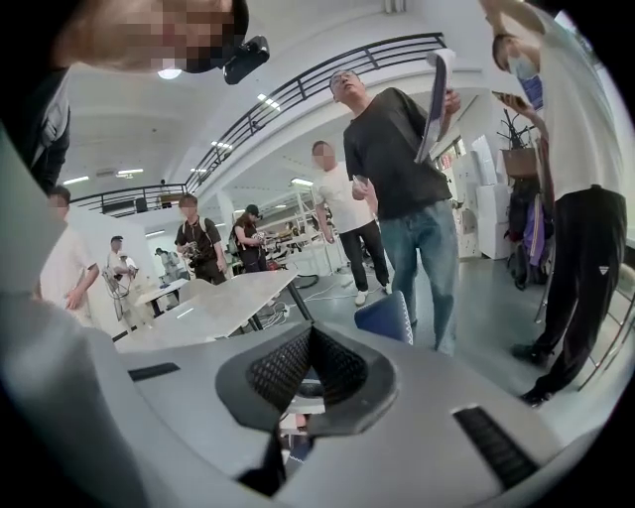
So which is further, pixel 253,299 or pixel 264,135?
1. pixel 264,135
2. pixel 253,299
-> 1.
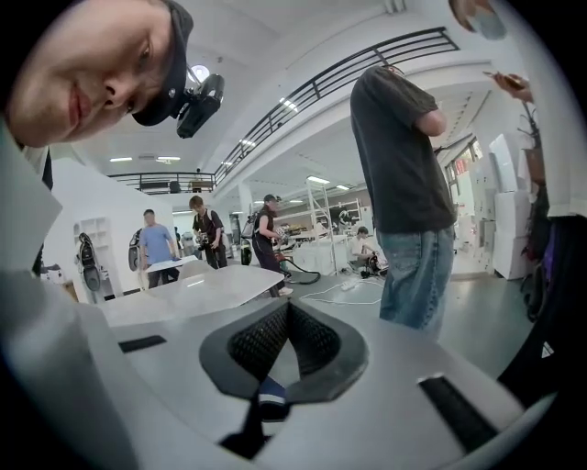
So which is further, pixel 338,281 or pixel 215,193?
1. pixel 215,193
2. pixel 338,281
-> 1.
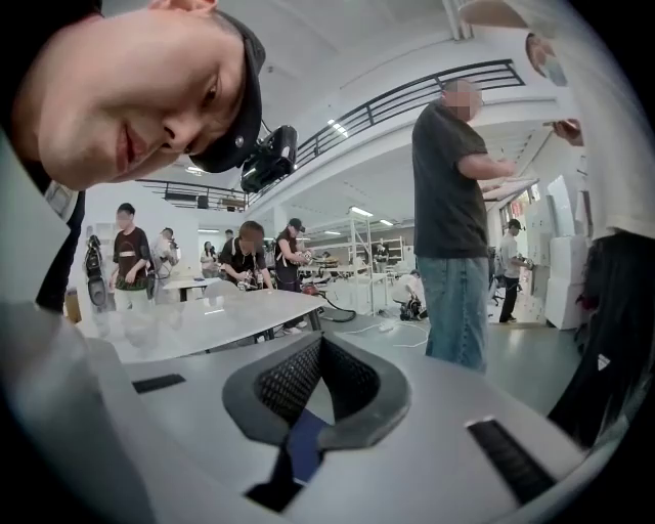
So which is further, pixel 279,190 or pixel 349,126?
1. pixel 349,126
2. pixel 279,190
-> 2.
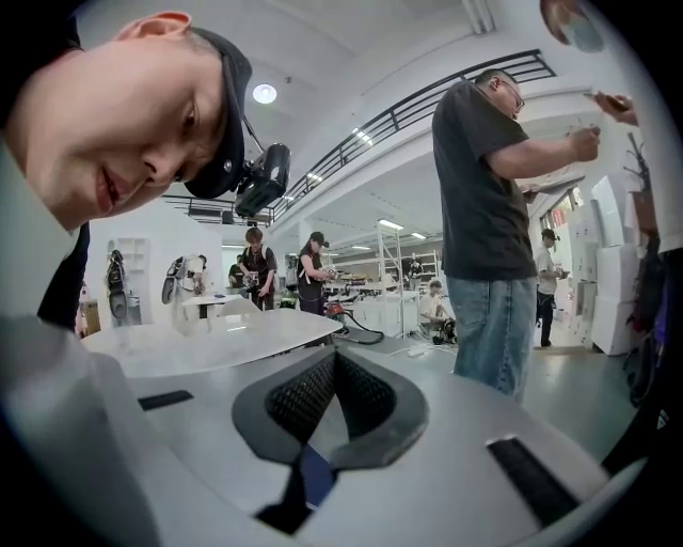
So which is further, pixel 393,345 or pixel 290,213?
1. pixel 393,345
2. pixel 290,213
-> 2.
